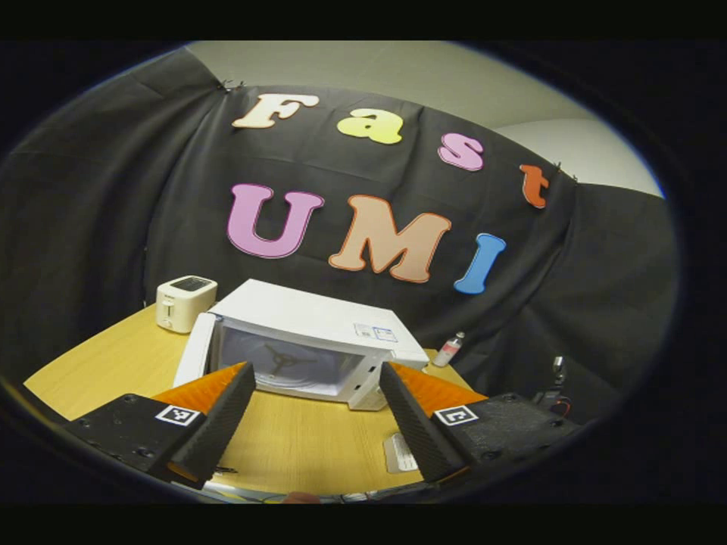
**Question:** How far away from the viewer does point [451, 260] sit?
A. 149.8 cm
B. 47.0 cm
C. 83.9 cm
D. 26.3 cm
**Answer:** C

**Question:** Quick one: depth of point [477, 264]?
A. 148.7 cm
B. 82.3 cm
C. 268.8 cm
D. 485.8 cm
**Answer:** B

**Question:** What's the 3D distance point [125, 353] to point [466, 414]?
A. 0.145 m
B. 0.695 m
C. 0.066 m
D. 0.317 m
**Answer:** B

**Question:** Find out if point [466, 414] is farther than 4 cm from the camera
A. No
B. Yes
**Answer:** B

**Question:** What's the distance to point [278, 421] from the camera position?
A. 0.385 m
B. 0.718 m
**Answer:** A

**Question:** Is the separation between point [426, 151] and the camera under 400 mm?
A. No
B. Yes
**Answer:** A

